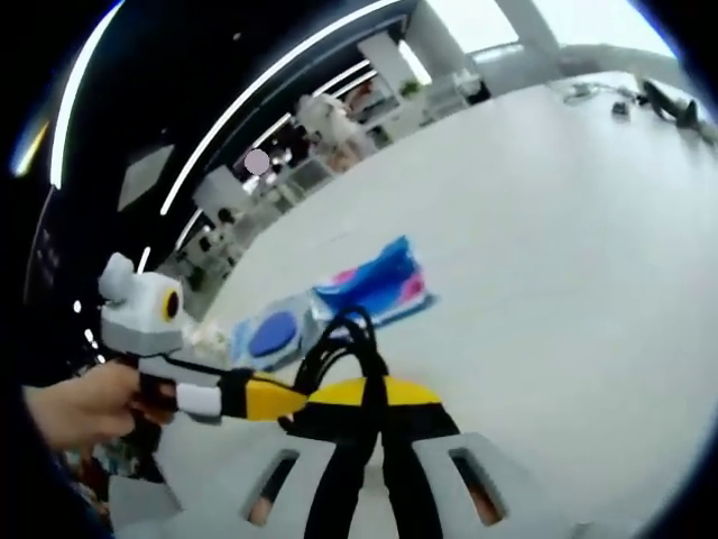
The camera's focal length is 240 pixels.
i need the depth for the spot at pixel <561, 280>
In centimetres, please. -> 14.8 cm
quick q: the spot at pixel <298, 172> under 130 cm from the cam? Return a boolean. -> false
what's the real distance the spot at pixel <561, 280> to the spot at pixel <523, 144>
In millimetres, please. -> 318 mm
